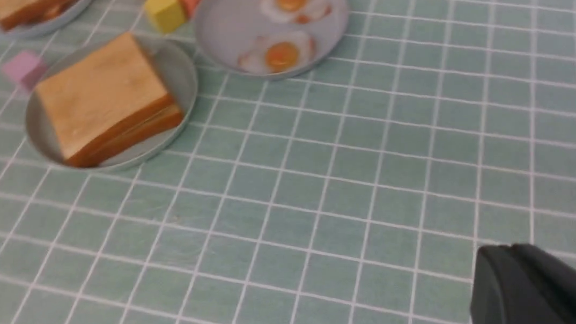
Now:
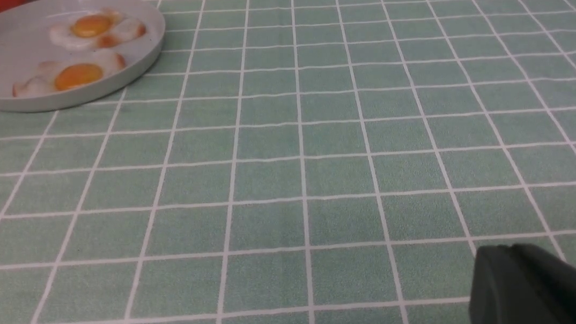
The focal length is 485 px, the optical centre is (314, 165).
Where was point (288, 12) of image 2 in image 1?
[448, 4]
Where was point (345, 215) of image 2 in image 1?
[450, 213]
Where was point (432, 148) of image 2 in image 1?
[529, 172]
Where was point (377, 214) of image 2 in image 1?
[472, 217]
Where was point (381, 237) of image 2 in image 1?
[470, 235]
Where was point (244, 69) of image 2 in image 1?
[401, 64]
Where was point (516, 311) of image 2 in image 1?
on the gripper
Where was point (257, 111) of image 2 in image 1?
[404, 109]
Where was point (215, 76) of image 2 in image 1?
[378, 67]
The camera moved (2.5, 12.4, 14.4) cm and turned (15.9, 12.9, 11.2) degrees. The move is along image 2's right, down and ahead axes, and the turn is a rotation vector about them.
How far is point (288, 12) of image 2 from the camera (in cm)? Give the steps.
In image 1: (448, 4)
Lens distortion: small
With the camera's turn undone = (448, 4) rotated by (-15.9, -12.9, -11.2) degrees = (313, 136)
Parallax in y = 136 - 12 = 124 px
Pixels from centre = 136 - 165 = -29 px
Depth = (focal length * move down - pixels from centre * move ahead) / parallax = (485 * 12.4 - (-29) * 14.4) / 124 = (6014 - (-417.6)) / 124 = 6431.6 / 124 = 51.9 cm
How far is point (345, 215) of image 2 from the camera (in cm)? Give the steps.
In image 1: (450, 213)
Lens distortion: small
With the camera's turn undone = (450, 213) rotated by (-15.9, -12.9, -11.2) degrees = (362, 333)
Parallax in y = 333 - 215 = 118 px
Pixels from centre = 333 - 165 = 168 px
Depth = (focal length * move down - pixels from centre * move ahead) / parallax = (485 * 12.4 - 168 * 14.4) / 118 = (6014 - 2419.2) / 118 = 3594.8 / 118 = 30.5 cm
